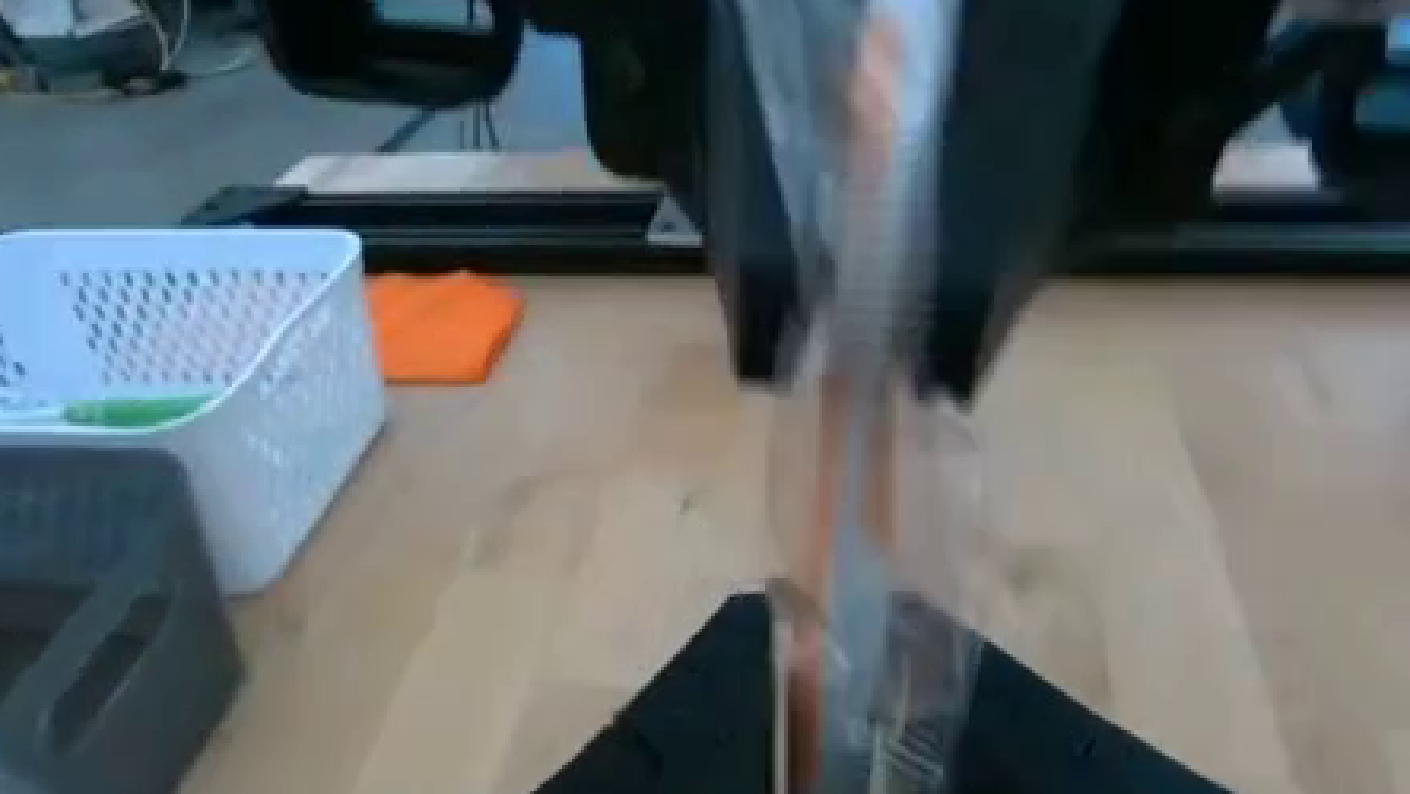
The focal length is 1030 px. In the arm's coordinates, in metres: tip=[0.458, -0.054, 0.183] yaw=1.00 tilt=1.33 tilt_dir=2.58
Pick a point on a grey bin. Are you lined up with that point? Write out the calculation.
Grey bin: at (4, 566)
Where the gripper would land if it went straight down: (818, 627)
Error right in the picture ≈ -0.285 m
Error up in the picture ≈ 0.210 m
Picture right, in the arm's axes = (cos(yaw), sin(yaw)) = (cos(1.00), sin(1.00)) = (0.540, 0.841)
Picture up, in the arm's axes = (-sin(yaw), cos(yaw)) = (-0.841, 0.540)
Move = error right * picture right + error up * picture up = -0.285 * (0.540, 0.841) + 0.210 * (-0.841, 0.540) = (-0.331, -0.126) m
Goal = tip + move = (0.458, -0.054) + (-0.331, -0.126) = (0.127, -0.180) m
Length of the move = sqrt((-0.331)^2 + (-0.126)^2) = 0.354 m
Lined up (within 0.02 m)? 0.354 >= 0.02, so no
